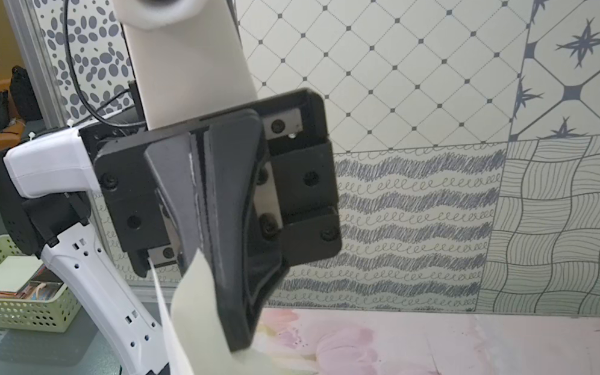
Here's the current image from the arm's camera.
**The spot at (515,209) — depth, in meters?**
0.716 m or so.

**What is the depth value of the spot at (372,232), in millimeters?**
Close to 738 mm.

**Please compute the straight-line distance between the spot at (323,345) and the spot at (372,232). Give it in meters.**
I get 0.195 m.

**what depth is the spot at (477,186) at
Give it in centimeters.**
The camera is 69.8 cm from the spot at (477,186).

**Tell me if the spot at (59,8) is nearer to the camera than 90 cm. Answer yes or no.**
Yes.

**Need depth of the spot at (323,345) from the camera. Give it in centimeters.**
I'd say 67.7 cm.

